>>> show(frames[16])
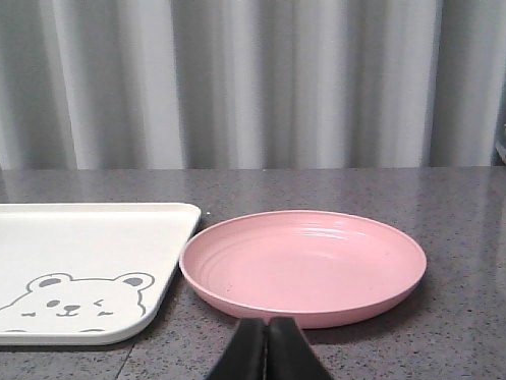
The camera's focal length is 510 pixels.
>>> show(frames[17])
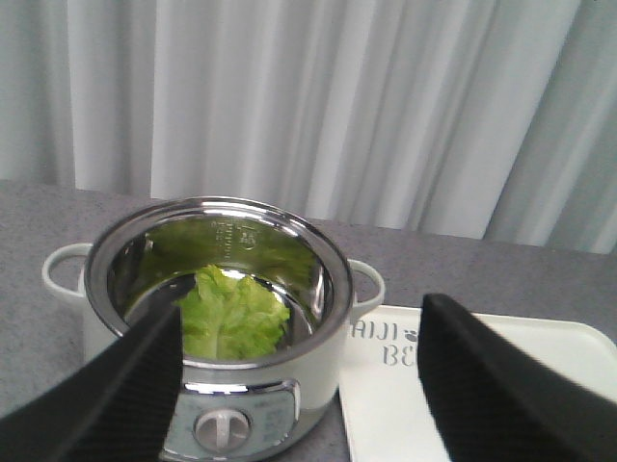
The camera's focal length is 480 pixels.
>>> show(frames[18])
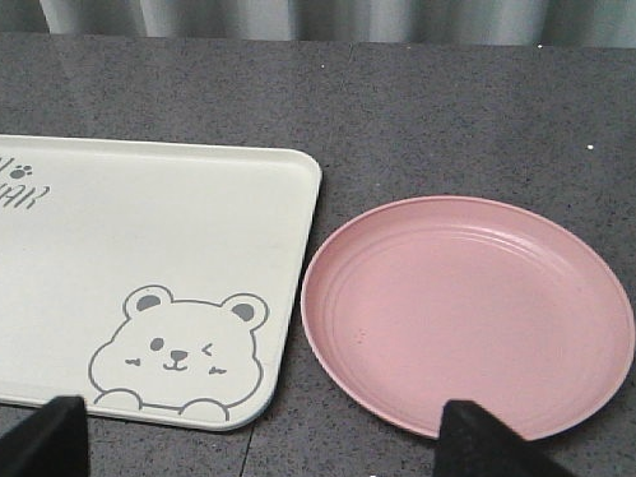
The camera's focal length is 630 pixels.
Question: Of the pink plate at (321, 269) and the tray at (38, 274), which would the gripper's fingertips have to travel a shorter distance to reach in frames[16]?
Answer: The pink plate

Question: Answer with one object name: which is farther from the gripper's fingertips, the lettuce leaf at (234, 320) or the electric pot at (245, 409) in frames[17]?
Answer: The lettuce leaf

